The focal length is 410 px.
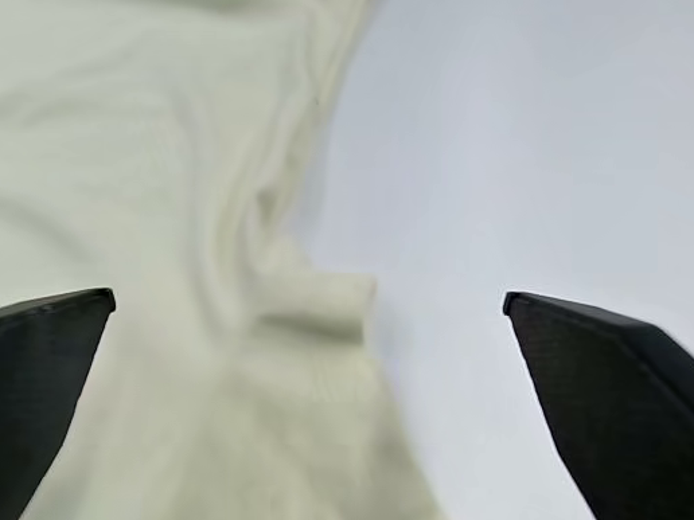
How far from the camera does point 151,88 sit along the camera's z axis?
0.778ft

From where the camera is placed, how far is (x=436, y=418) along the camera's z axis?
5.85 inches

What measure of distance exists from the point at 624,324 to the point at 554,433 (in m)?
0.03

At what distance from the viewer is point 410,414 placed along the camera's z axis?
0.15 meters

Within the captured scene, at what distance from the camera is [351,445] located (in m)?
0.14

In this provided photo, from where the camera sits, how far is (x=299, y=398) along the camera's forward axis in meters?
0.15

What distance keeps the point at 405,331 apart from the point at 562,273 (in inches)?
2.90

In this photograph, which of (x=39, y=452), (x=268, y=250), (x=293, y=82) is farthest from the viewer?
(x=293, y=82)

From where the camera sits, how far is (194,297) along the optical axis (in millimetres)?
173

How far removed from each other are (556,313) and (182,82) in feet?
0.78

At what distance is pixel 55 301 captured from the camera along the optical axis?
7.6 cm

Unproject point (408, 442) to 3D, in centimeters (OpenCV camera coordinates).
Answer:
(2.1, 6.4, 14.3)

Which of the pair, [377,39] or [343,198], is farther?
[377,39]

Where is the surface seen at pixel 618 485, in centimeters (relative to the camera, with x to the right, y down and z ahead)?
(4.2, 3.6, 6.7)

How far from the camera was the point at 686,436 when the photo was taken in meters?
0.06

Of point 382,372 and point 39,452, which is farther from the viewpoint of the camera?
point 382,372

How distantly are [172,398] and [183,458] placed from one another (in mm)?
23

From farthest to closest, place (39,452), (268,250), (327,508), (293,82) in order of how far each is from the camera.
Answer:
(293,82), (268,250), (327,508), (39,452)

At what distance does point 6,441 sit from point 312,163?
0.18 meters

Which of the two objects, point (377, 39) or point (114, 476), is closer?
point (114, 476)

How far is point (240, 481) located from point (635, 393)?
0.12 m

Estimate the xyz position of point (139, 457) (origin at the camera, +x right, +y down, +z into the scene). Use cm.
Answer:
(-7.5, 7.1, 13.9)

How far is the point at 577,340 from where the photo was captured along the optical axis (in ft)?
0.25
